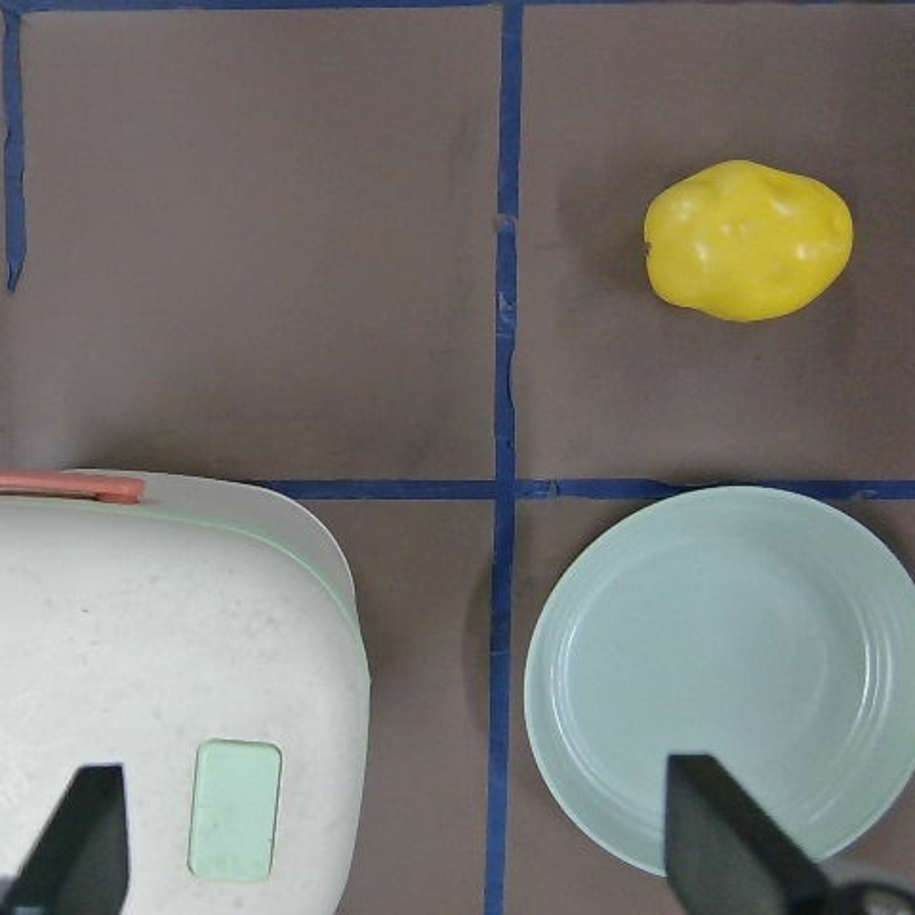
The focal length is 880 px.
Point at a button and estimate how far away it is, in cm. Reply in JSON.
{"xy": [237, 776], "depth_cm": 26.9}
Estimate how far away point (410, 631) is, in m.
0.451
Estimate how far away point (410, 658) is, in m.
0.452
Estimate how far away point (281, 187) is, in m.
0.434
